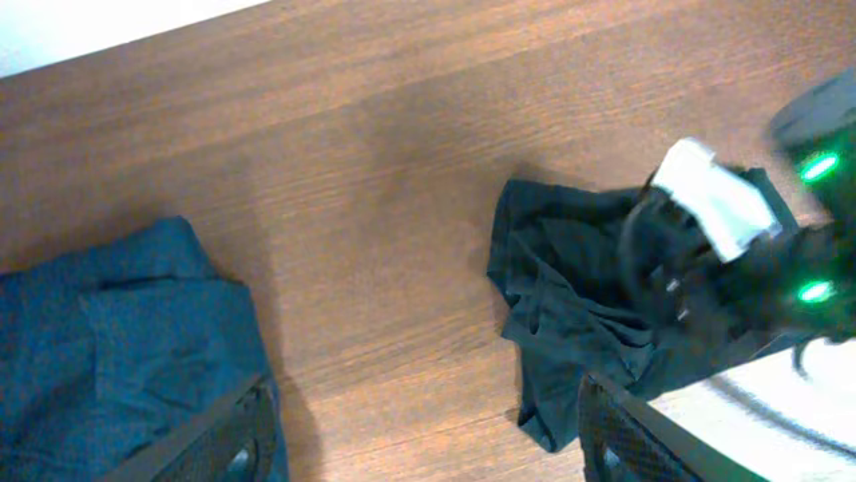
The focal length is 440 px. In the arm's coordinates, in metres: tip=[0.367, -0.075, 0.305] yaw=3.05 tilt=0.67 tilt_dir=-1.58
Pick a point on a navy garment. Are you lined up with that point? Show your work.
Navy garment: at (129, 328)
Going straight down, the gripper lands at: (447, 348)
Error right in the image ≈ -0.267 m
Error up in the image ≈ 0.014 m
Image right, in the arm's axes = (cos(yaw), sin(yaw)) = (cos(3.05), sin(3.05)) = (-0.996, 0.091)
Image up, in the arm's axes = (-sin(yaw), cos(yaw)) = (-0.091, -0.996)
Move = error right · image right + error up · image up = -0.267 · (-0.996, 0.091) + 0.014 · (-0.091, -0.996) = (0.265, -0.038) m
Goal = tip + move = (0.367, -0.075) + (0.265, -0.038) = (0.632, -0.113) m
Length of the move = √(0.265² + (-0.038)²) = 0.268 m
Lined up (within 0.02 m)? 0.268 ≥ 0.02, so no
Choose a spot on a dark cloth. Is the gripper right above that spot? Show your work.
Dark cloth: at (578, 328)
Going straight down, the gripper lands at: (447, 348)
Error right in the image ≈ 0.116 m
Error up in the image ≈ 0.020 m
Image right, in the arm's axes = (cos(yaw), sin(yaw)) = (cos(3.05), sin(3.05)) = (-0.996, 0.091)
Image up, in the arm's axes = (-sin(yaw), cos(yaw)) = (-0.091, -0.996)
Move = error right · image right + error up · image up = 0.116 · (-0.996, 0.091) + 0.020 · (-0.091, -0.996) = (-0.117, -0.009) m
Goal = tip + move = (0.367, -0.075) + (-0.117, -0.009) = (0.250, -0.084) m
Length of the move = √((-0.117)² + (-0.009)²) = 0.117 m
Lined up (within 0.02 m)? 0.117 ≥ 0.02, so no
